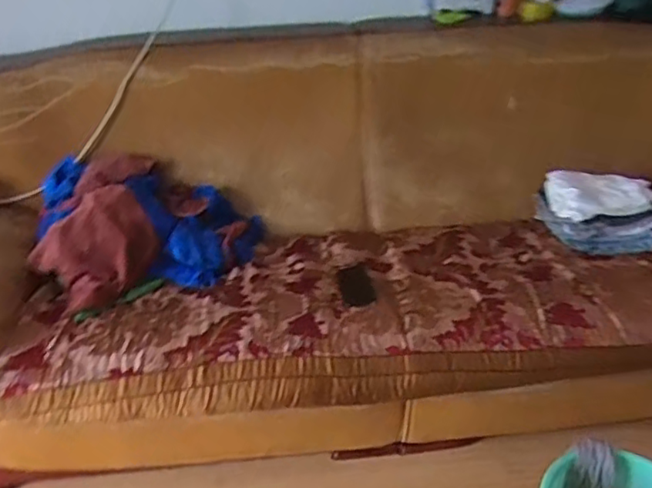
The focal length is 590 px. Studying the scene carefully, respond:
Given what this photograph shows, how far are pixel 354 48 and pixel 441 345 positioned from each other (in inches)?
34.73

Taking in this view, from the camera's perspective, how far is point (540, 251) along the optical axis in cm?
160.2

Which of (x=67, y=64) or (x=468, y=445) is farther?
(x=67, y=64)

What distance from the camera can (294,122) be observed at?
1.735 metres

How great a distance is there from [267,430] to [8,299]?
0.696 m

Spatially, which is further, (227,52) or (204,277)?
(227,52)

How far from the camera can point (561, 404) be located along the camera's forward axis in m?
1.386

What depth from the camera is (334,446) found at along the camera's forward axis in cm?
147.3

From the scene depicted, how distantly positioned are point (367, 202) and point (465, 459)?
75.9cm

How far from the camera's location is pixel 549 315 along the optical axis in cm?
135.5

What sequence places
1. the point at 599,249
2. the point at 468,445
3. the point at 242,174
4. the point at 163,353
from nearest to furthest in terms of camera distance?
the point at 163,353 → the point at 468,445 → the point at 599,249 → the point at 242,174

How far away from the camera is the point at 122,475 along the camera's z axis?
4.652ft

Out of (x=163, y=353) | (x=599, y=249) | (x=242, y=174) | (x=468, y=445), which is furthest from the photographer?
(x=242, y=174)

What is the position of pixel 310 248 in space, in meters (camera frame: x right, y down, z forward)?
(-0.041, 0.012, 1.618)

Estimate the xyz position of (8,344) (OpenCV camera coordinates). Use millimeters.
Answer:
(-705, 224, 1313)

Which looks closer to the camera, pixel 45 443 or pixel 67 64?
pixel 45 443

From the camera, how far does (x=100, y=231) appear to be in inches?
58.09

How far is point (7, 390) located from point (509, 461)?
1161mm

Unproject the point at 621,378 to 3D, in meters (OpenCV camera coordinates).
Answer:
(0.686, 0.312, 1.370)

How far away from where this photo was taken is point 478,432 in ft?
4.730

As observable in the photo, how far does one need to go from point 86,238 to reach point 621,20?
170.1 cm

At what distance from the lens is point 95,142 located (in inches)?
64.08

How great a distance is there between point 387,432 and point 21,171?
1.200 m
